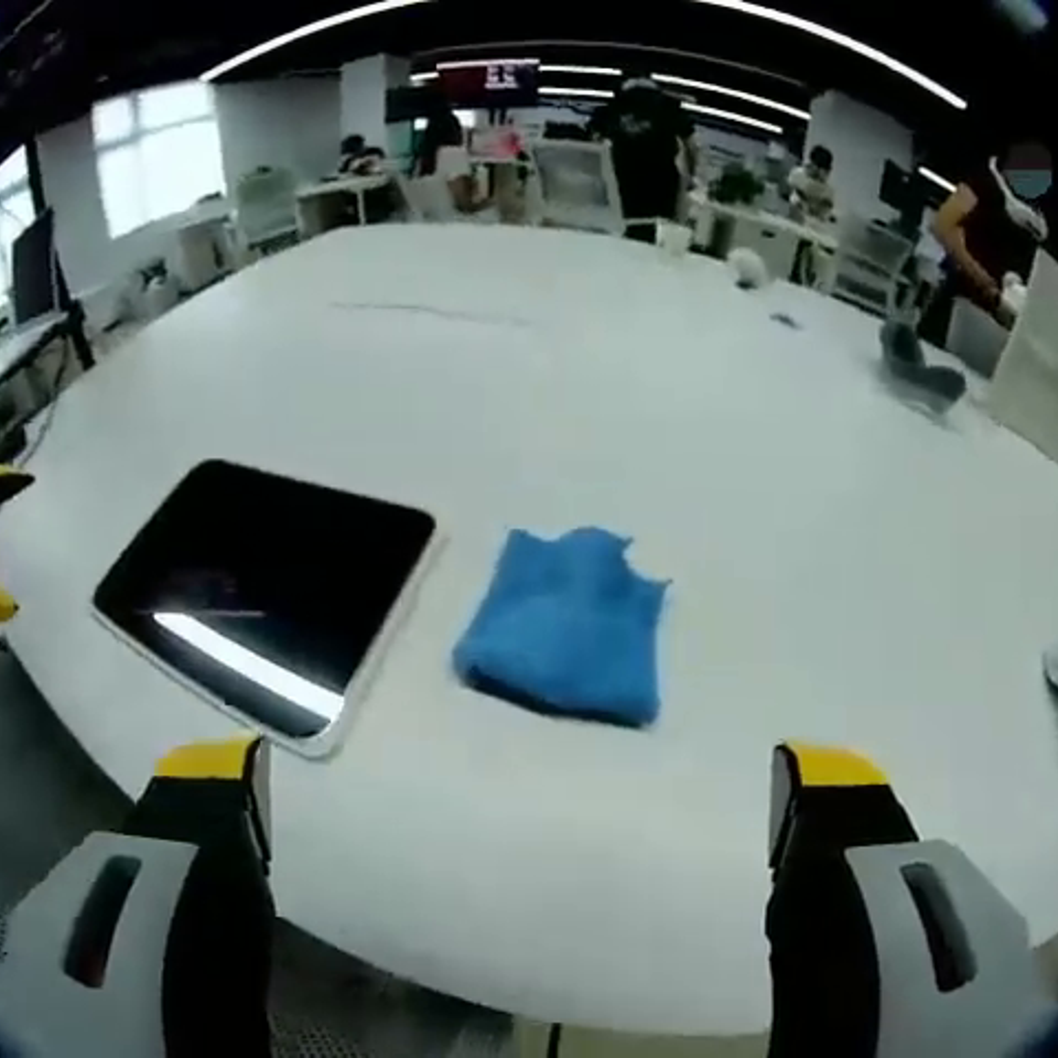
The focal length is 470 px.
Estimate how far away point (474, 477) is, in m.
0.323
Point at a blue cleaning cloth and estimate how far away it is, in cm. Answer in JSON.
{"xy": [565, 627], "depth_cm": 22.2}
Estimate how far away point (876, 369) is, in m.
0.529
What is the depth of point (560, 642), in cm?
21.5
